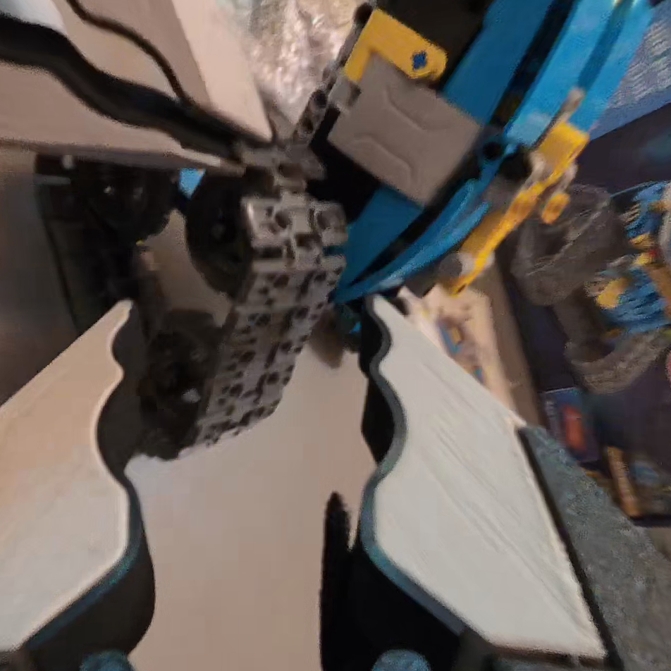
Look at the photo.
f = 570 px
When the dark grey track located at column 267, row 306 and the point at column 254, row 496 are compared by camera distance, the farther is the point at column 254, row 496.
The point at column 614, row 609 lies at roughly 6.9 cm from the camera.
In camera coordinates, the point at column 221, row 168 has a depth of 13.4 cm.
